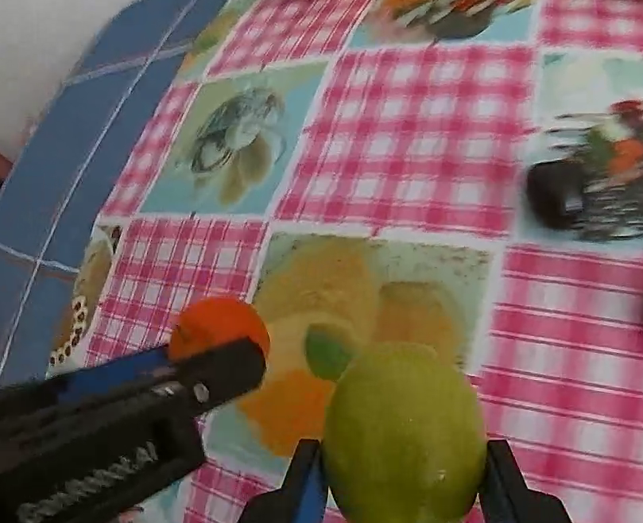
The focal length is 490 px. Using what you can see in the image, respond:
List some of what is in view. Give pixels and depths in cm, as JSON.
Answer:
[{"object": "green mango", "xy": [405, 451], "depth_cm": 9.5}]

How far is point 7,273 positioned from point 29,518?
1.424ft

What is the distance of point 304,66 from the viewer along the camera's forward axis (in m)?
0.313

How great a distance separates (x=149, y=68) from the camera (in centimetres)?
43.5

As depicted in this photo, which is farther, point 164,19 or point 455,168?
point 164,19

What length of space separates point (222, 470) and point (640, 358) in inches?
7.48

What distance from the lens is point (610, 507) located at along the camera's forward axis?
13.5 cm

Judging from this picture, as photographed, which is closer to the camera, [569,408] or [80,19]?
[569,408]

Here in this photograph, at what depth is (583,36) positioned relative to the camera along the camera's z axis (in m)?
0.226

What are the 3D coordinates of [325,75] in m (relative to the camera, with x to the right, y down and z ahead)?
(-0.001, -0.119, 0.298)

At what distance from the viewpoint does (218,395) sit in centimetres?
14.6

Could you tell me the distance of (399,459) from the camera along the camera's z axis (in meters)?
0.095

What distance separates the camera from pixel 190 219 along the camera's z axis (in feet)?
0.969

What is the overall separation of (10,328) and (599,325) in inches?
17.17

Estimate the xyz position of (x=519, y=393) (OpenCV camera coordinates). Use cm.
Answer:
(7.5, 4.9, 17.0)

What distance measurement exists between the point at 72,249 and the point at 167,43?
22.9 cm

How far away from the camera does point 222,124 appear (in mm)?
326
